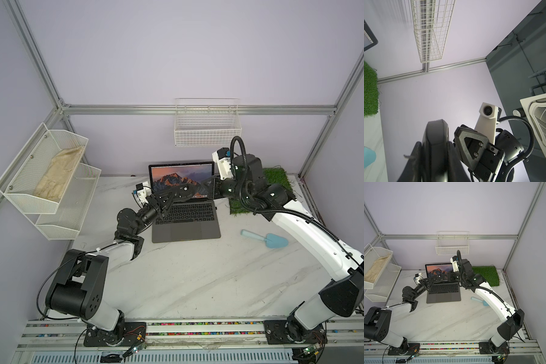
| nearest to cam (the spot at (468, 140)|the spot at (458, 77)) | the spot at (468, 140) |
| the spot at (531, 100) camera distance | 2.02 metres |
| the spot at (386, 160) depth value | 0.62 metres |
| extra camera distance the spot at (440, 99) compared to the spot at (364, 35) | 0.61 metres |
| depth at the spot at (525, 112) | 2.13 metres |
